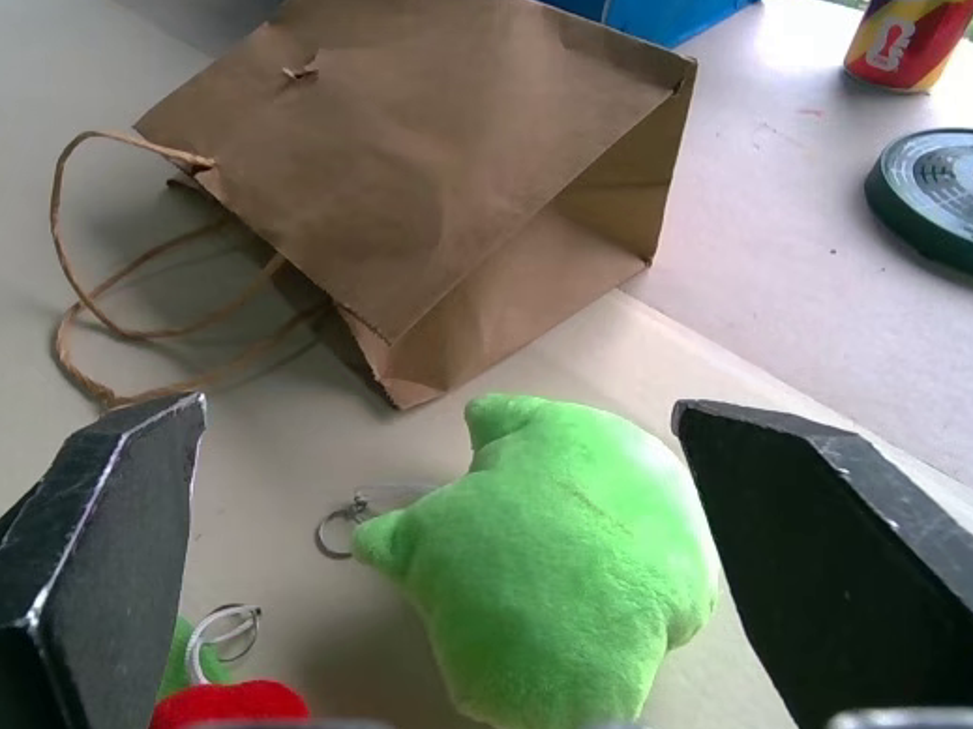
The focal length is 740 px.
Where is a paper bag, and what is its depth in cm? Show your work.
Pixel: (450, 147)
Edge pixels: (304, 275), (578, 19)
Size in pixels = √((578 - 304)² + (275 - 19)²) = 375 px
Actual size ≈ 14.8 cm
Depth = focal length × actual size / size in pixels = 740 × 14.8 / 375 = 29.2 cm
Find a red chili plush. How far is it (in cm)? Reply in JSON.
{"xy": [257, 699], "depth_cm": 17.0}
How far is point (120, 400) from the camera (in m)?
0.278
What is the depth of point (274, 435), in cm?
26.8
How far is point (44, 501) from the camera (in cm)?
6.8
